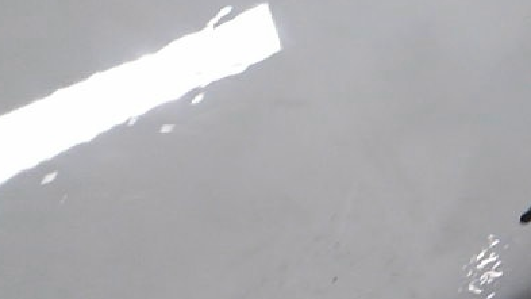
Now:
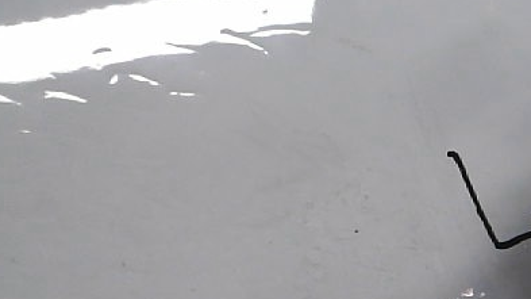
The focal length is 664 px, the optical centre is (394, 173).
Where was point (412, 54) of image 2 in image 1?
[353, 94]
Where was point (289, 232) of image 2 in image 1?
[269, 297]
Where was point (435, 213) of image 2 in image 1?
[408, 241]
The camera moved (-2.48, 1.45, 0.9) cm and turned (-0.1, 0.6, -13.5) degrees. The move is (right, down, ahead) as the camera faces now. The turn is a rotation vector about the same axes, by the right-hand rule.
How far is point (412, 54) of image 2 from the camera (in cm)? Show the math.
Match in image 1: (353, 94)
Lens distortion: small
Without the rotation = (353, 94) rotated by (0.1, -0.6, 13.5) degrees = (366, 85)
Parallax in x = 366 - 412 = -46 px
Pixels from centre = 366 - 394 = -28 px
Depth = (focal length * move right - pixels from centre * move ahead) / parallax = (664 * (-2.48) - (-28) * 0.9) / (-46) = (-1646.72 - (-25.2)) / (-46) = -1621.52 / (-46) = 35.3 cm
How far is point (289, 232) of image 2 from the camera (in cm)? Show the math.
Match in image 1: (269, 297)
Lens distortion: small
Without the rotation = (269, 297) rotated by (0.1, -0.6, 13.5) degrees = (236, 263)
Parallax in x = 236 - 289 = -53 px
Pixels from centre = 236 - 394 = -158 px
Depth = (focal length * move right - pixels from centre * move ahead) / parallax = (664 * (-2.48) - (-158) * 0.9) / (-53) = (-1646.72 - (-142.2)) / (-53) = -1504.52 / (-53) = 28.4 cm
